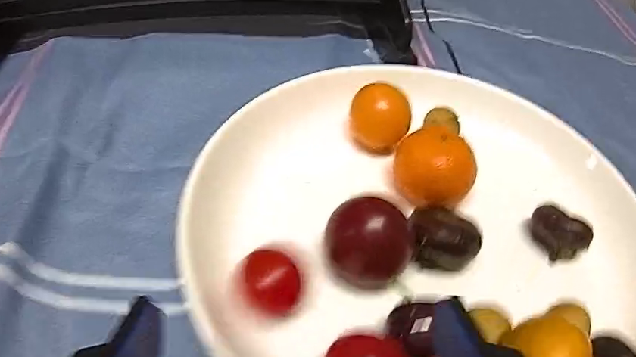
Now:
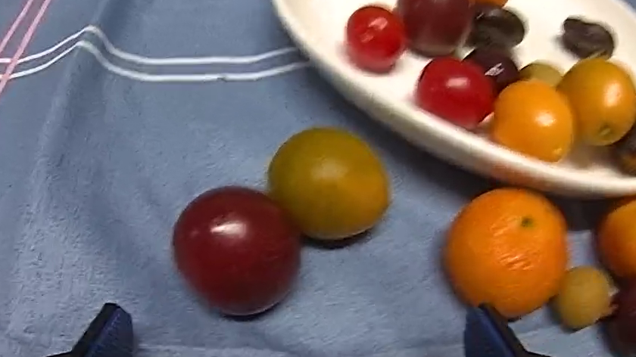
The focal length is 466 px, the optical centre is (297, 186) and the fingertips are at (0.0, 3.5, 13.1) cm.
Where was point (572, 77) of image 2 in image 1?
[517, 335]
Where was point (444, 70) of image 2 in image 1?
[352, 352]
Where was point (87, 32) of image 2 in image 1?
[3, 253]
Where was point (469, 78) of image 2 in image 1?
out of view
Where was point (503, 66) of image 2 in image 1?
[432, 321]
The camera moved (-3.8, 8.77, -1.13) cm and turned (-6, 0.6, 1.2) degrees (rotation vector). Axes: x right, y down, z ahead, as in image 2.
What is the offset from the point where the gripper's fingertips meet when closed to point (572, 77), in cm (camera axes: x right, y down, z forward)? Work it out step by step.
Same point in image 1: (517, 335)
Lens distortion: too large to triangulate
Depth ~ 16.9 cm
Right of the camera ~ 11.7 cm
Down from the camera ~ -4.6 cm
Offset = (right, down, depth) - fingertips = (11.7, -4.6, 16.9) - (0.0, 3.5, 13.1) = (11.7, -8.1, 3.8) cm
If I closed now, would that point be between the fingertips? no
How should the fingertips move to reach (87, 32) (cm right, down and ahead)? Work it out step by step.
Same point in image 1: (3, 253)
Lens distortion: too large to triangulate
Depth ~ 19.9 cm
Right of the camera ~ -10.1 cm
Down from the camera ~ -7.4 cm
Offset = (right, down, depth) - fingertips = (-10.1, -7.4, 19.9) - (0.0, 3.5, 13.1) = (-10.1, -10.9, 6.8) cm
If I closed now, would that point be between the fingertips? no
